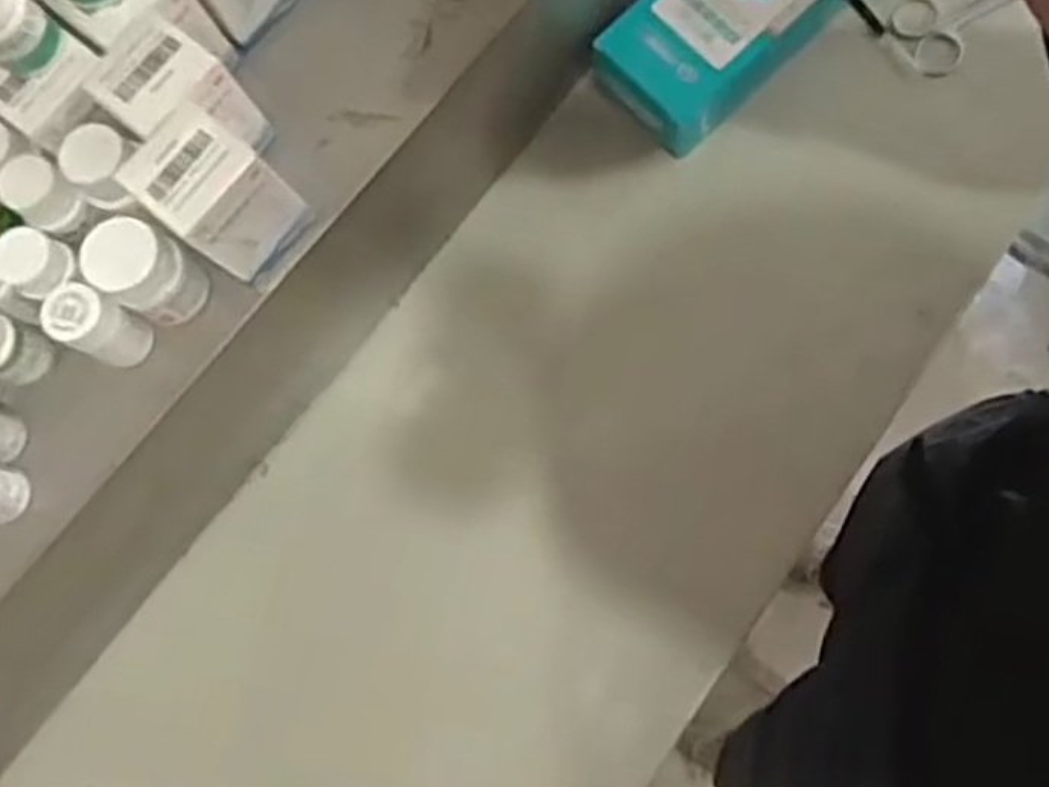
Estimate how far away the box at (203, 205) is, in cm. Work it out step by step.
Endpoints: (148, 138), (286, 249)
Actual size ≈ 7.1 cm
Apparent size = √((286 - 148)² + (249 - 138)²) = 177 px
Focal length ≈ 1060 px
Depth = focal length · actual size / apparent size = 1060 · 7.1 / 177 = 42.5 cm
